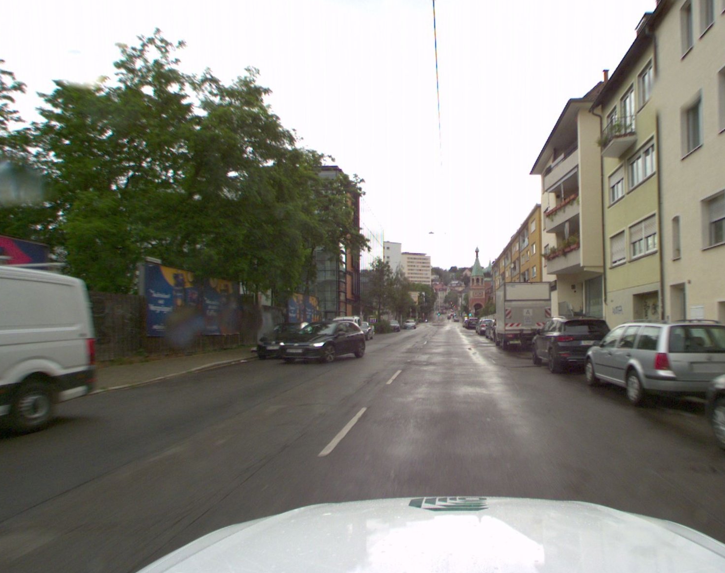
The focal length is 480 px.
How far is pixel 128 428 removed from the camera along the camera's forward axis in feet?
23.9

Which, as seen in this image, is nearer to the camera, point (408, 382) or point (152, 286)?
point (408, 382)

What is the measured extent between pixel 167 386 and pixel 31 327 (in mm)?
4607

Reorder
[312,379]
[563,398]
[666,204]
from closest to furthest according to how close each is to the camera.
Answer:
[563,398]
[312,379]
[666,204]

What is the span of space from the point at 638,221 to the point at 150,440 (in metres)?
18.6

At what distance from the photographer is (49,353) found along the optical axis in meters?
7.73

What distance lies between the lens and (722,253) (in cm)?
1175

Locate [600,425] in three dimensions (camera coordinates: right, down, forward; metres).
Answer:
(3.36, 1.93, 6.13)

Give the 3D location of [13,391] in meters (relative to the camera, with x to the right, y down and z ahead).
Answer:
(-4.53, 1.41, 7.13)

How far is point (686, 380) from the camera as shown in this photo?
6.48 meters

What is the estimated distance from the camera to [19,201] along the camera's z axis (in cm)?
3009

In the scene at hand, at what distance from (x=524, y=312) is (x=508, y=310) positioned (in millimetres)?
721

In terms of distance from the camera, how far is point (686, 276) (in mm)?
13712

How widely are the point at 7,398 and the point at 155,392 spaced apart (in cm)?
413

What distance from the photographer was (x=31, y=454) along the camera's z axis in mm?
6179

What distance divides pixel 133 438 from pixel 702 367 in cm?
816

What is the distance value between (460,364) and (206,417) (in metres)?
9.05

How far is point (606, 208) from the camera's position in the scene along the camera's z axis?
71.2 feet

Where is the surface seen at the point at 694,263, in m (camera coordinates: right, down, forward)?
(10.26, -0.74, 13.20)

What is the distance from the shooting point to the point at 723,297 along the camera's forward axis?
11655 mm

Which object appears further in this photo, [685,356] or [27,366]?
[27,366]

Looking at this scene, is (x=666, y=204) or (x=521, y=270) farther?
(x=521, y=270)

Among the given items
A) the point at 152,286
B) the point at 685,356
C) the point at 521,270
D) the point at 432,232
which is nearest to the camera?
the point at 685,356
